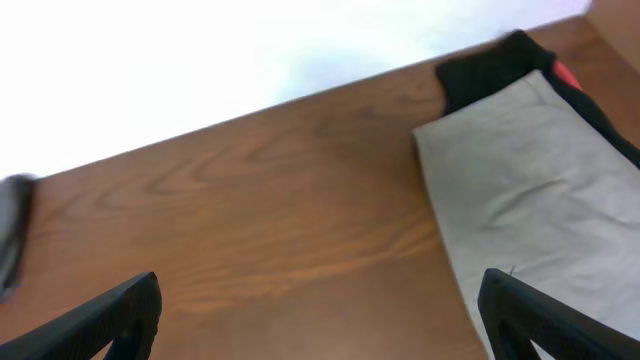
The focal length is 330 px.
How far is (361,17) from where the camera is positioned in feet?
1.699

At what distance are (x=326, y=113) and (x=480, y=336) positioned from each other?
1.427 feet

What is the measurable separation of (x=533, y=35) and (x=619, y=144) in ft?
0.949

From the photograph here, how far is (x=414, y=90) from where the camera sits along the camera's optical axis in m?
0.614

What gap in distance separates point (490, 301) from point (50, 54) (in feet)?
1.952

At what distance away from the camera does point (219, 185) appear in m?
0.594

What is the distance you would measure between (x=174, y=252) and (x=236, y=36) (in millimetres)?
367

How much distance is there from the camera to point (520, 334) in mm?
77

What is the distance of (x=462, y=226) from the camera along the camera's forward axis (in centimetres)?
45.7

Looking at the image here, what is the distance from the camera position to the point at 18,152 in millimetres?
596

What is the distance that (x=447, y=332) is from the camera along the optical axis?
0.426m

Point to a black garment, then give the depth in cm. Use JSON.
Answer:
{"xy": [495, 64], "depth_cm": 56.4}

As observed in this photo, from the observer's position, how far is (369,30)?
1.779 feet

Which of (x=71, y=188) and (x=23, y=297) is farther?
(x=71, y=188)

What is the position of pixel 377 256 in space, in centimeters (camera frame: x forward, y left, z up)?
(48.7, -9.1, -11.7)

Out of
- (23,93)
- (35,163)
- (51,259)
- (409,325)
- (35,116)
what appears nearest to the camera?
(409,325)

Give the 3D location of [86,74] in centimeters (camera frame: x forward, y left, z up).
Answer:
(49.1, 35.2, 15.9)

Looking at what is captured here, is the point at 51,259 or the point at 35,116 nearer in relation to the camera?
the point at 35,116
